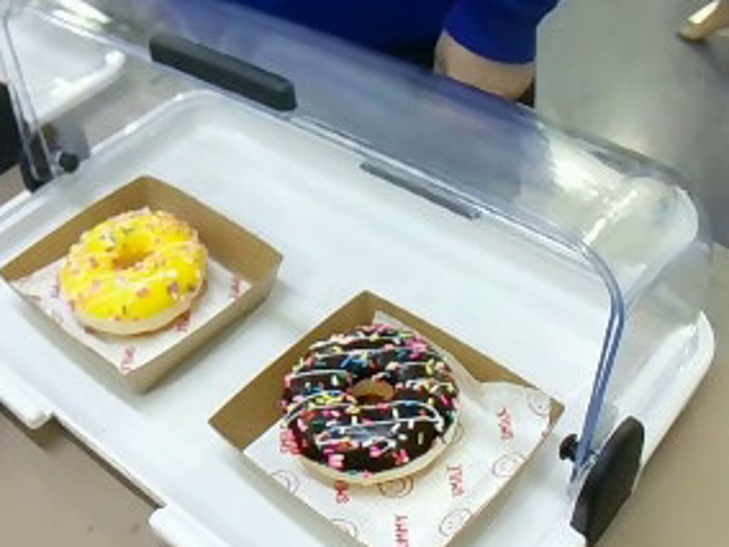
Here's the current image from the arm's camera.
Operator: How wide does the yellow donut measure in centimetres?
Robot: 9.1 centimeters.
